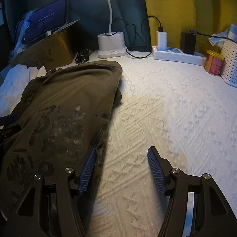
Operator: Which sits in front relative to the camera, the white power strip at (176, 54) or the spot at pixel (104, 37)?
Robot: the white power strip at (176, 54)
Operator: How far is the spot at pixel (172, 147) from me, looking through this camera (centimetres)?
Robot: 12.0 centimetres
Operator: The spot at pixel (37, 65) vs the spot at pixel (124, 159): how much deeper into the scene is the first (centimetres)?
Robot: 18.0 centimetres
